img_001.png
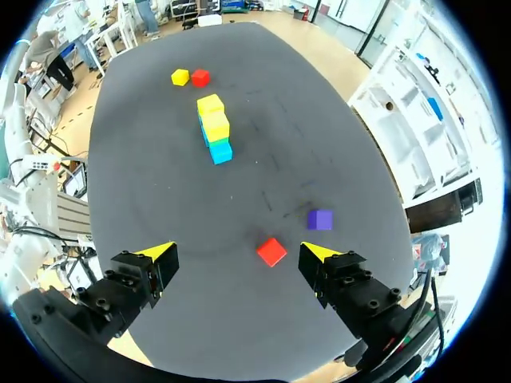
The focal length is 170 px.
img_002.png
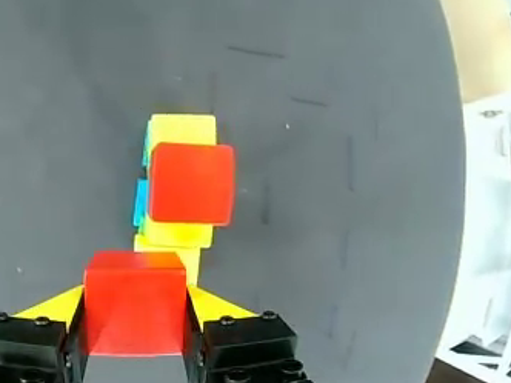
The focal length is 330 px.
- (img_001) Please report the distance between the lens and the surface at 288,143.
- About 30.8cm.
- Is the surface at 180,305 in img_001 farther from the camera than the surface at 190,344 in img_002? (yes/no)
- Yes.
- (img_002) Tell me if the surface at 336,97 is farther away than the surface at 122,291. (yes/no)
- Yes.
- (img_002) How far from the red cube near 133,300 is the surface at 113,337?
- About 1.5cm.
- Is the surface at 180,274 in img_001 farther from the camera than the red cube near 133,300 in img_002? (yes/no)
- Yes.
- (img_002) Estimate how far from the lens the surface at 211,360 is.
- About 7.4cm.
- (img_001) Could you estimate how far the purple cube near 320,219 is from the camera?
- About 23.9cm.
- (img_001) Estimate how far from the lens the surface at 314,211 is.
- About 25.2cm.
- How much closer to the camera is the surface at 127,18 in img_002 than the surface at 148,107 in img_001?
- 9.7cm.
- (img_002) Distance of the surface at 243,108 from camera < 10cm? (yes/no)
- No.
